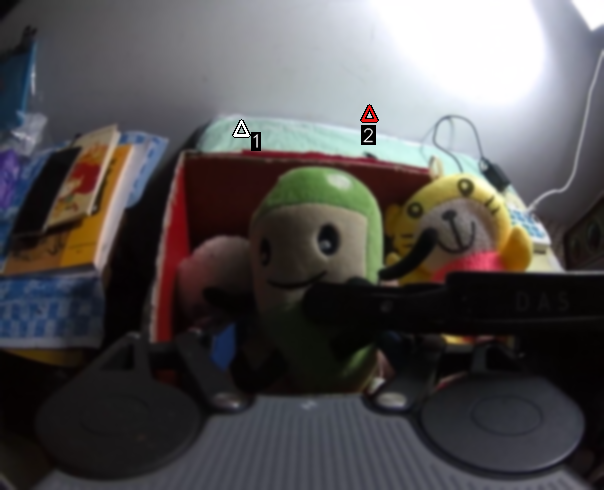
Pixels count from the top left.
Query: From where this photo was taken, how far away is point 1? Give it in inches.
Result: 18.7 inches
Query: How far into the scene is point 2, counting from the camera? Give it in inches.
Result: 21.4 inches
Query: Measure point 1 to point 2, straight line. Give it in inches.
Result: 10.7 inches
